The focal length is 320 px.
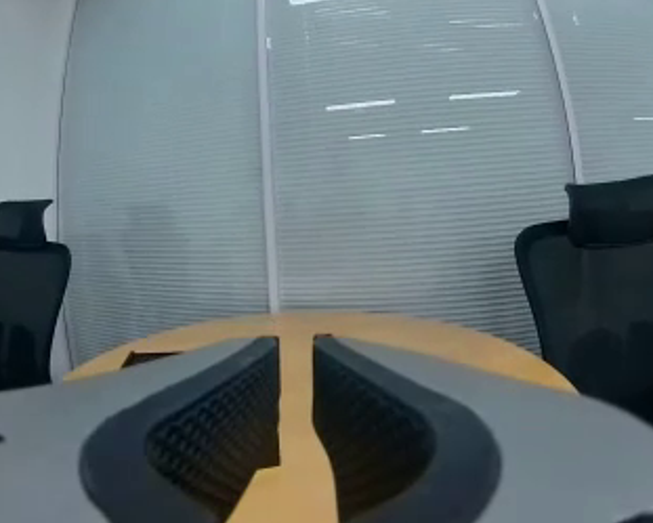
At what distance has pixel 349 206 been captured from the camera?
3.436 ft

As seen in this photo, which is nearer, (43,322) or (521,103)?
(43,322)

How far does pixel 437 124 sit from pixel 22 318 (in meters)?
1.493

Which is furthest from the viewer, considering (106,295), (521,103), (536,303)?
(106,295)

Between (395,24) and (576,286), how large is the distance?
3.245 feet

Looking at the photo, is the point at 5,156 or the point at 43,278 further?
the point at 5,156

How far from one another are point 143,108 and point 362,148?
908mm

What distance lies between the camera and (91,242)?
47.16 inches

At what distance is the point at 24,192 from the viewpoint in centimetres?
108.1

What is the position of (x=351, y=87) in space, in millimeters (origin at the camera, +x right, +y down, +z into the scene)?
(98, -585, 978)

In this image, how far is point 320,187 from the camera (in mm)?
1047

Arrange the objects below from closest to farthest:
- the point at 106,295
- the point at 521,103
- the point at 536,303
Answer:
the point at 536,303 < the point at 521,103 < the point at 106,295

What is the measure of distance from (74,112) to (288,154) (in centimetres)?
109.8

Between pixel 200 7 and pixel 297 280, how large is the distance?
3.854 feet

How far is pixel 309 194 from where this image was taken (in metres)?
1.053

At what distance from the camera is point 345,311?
3.544 ft

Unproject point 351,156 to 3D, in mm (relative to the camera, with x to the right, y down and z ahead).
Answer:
(89, -344, 1019)

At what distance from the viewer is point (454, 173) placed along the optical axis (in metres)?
0.993

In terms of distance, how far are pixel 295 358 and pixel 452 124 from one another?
0.855 metres

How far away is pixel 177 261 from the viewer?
115.3 centimetres

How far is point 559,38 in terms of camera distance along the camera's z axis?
0.864 metres

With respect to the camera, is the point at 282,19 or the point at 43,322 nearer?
the point at 43,322

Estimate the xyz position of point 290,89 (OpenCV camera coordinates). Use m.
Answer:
(-0.117, -0.598, 0.998)
